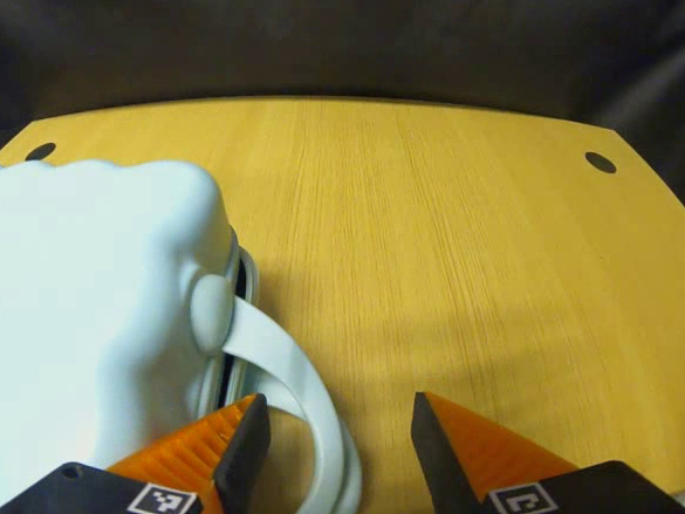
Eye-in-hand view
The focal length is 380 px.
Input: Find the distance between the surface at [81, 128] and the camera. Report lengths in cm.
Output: 44.6
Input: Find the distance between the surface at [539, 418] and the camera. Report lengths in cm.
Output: 20.8
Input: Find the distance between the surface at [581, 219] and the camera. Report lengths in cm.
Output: 33.8
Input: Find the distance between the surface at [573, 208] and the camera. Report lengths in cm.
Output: 34.8
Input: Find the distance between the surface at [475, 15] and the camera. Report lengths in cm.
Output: 40.6
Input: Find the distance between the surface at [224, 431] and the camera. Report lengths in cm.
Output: 11.0
